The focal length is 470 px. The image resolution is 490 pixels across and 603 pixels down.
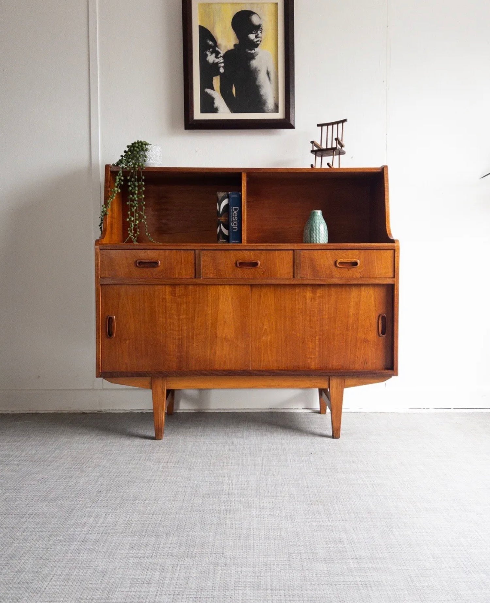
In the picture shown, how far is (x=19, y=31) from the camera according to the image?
2.49 m

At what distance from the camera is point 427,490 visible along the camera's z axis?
1743 mm

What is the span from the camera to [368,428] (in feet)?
7.74

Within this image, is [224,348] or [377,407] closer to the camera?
[224,348]

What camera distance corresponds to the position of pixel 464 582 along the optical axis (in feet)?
4.10

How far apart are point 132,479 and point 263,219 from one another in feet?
4.69

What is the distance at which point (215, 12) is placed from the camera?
2463mm

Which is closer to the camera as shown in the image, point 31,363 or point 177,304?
point 177,304

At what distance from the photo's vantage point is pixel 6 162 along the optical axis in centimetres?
255

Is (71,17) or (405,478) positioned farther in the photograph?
(71,17)

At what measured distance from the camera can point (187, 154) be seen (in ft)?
8.35

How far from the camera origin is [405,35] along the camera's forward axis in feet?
8.19

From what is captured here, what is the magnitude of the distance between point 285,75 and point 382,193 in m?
0.82

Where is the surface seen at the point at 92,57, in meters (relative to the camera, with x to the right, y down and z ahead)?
(-0.81, -1.29, 2.49)

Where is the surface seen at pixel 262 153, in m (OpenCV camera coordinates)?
(0.10, -0.80, 2.55)

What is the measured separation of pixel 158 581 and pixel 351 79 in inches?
96.2

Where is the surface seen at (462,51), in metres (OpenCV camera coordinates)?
(1.16, -1.33, 2.51)

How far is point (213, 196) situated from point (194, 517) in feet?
5.24

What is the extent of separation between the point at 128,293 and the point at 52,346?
797mm

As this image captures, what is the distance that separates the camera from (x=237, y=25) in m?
2.47

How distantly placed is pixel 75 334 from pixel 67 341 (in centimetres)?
6
